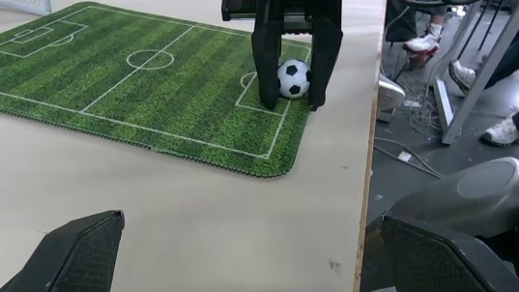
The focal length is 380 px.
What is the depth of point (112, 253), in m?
0.095
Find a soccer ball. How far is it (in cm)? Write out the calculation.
Pixel: (295, 74)
Edge pixels: (294, 59), (294, 98)
Apparent span = 98 − 59 = 39 px
Real span ≈ 2.3 cm
Depth = focal length × real span ÷ apparent span = 380 × 2.3 ÷ 39 = 22.4 cm
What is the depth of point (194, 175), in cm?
18.1
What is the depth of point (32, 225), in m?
0.148
